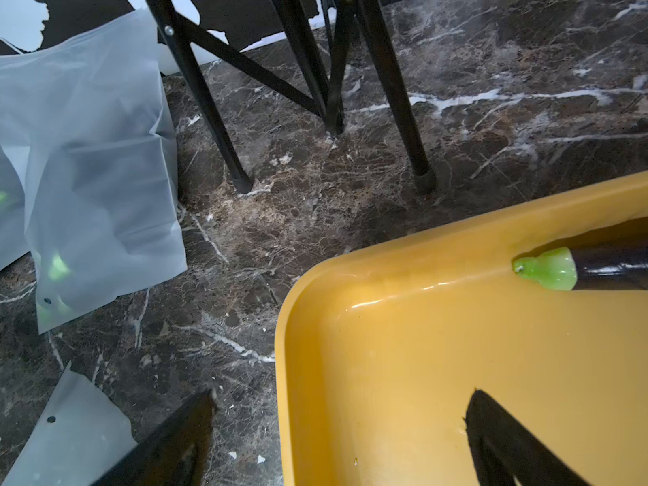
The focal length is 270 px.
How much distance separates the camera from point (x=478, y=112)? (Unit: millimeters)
261 millimeters

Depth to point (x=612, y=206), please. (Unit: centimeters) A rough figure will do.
15 centimeters

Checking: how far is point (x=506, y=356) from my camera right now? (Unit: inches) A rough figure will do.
8 inches

